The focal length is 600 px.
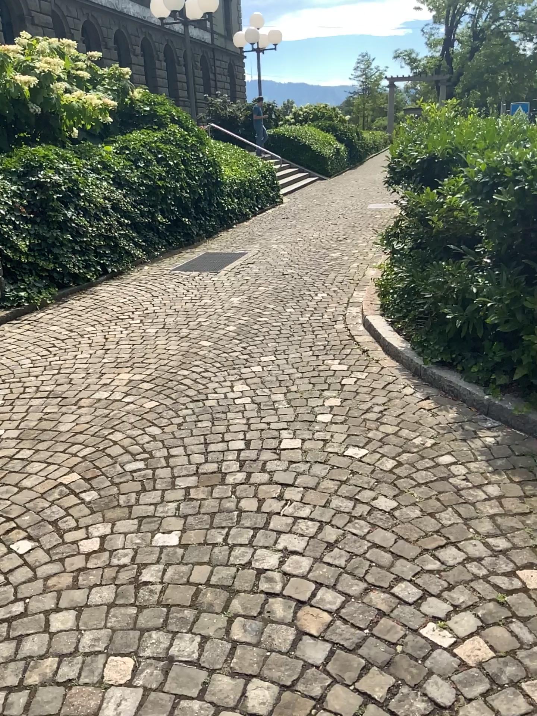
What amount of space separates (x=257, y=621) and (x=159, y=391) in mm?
2013

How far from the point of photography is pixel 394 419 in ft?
10.3

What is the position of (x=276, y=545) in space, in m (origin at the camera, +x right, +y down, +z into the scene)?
(0.04, 0.72, 2.20)

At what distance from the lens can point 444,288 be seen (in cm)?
360

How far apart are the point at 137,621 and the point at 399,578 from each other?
0.87m

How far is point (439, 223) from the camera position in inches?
149

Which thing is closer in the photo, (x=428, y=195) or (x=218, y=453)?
(x=218, y=453)

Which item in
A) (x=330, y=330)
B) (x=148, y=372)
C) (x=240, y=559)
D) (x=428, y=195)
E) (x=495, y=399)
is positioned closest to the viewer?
(x=240, y=559)

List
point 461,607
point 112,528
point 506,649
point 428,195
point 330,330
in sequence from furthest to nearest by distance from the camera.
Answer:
point 330,330, point 428,195, point 112,528, point 461,607, point 506,649

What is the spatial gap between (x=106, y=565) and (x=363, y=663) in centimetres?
98

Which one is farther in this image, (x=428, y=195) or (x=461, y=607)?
(x=428, y=195)

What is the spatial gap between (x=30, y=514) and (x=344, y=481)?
133cm

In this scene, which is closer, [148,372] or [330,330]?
[148,372]

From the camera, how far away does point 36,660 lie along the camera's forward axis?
1761mm

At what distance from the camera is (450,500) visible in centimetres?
243

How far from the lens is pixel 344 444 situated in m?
2.92

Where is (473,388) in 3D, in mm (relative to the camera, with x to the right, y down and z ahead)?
(1138, 214, 3299)

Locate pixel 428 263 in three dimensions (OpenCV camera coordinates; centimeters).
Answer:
(108, -59, 402)

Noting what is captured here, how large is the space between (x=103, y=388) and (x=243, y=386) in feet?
2.92

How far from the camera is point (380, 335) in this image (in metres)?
4.38

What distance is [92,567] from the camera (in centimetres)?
214

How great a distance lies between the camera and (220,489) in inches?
102

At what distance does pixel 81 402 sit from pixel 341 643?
2311 millimetres
